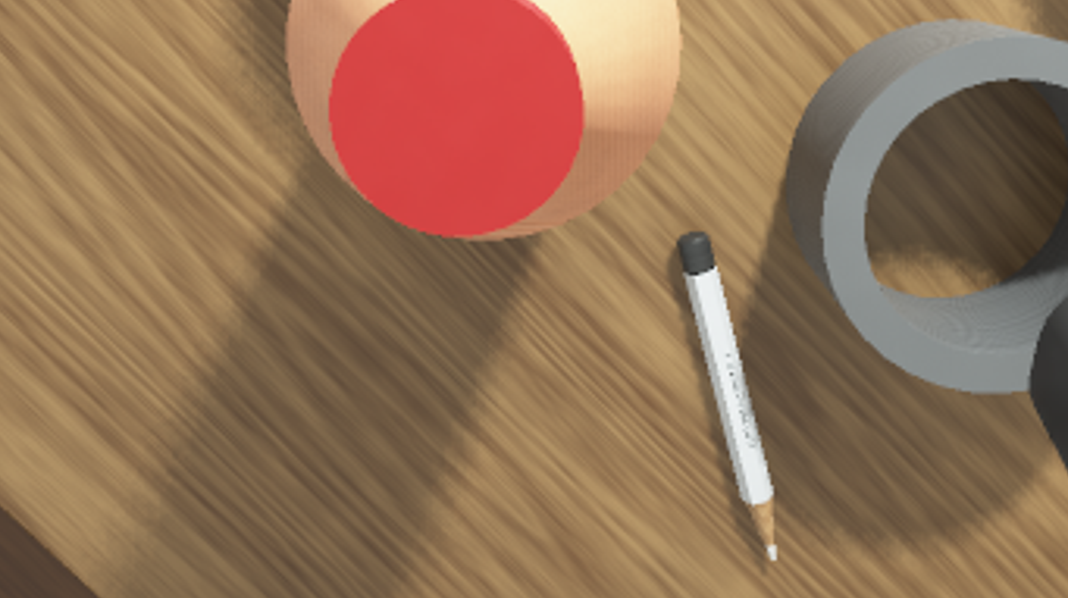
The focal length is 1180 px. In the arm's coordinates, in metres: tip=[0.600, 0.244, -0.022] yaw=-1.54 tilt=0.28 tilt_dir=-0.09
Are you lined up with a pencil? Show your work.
Pencil: pixel (728, 380)
Going straight down, the gripper lands at: (480, 210)
Gap right in the image ≈ 0.066 m
Gap up in the image ≈ -0.106 m
Image right, in the arm's axes = (cos(yaw), sin(yaw)) = (cos(-1.54), sin(-1.54)) = (0.031, -1.000)
Image up, in the arm's axes = (-sin(yaw), cos(yaw)) = (1.000, 0.031)
Move = gap right × image right + gap up × image up = 0.066 × (0.031, -1.000) + (-0.106) × (1.000, 0.031) = (-0.104, -0.069) m
New position = tip + move = (0.600, 0.244) + (-0.104, -0.069) = (0.496, 0.175) m
Distance to move = √((-0.104)² + (-0.069)²) = 0.125 m
Lined up (within 0.02 m)? 0.125 ≥ 0.02, so no
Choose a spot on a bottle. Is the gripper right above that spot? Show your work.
Bottle: pixel (480, 61)
Going straight down, the gripper lands at: (480, 210)
Gap right in the image ≈ 0.000 m
Gap up in the image ≈ 0.018 m
Image right, in the arm's axes = (cos(yaw), sin(yaw)) = (cos(-1.54), sin(-1.54)) = (0.031, -1.000)
Image up, in the arm's axes = (-sin(yaw), cos(yaw)) = (1.000, 0.031)
Move = gap right × image right + gap up × image up = 0.000 × (0.031, -1.000) + 0.018 × (1.000, 0.031) = (0.018, 0.001) m
New position = tip + move = (0.600, 0.244) + (0.018, 0.001) = (0.618, 0.245) m
Distance to move = √(0.018² + 0.001²) = 0.018 m
Lined up (within 0.02 m)? 0.018 < 0.02, so yes
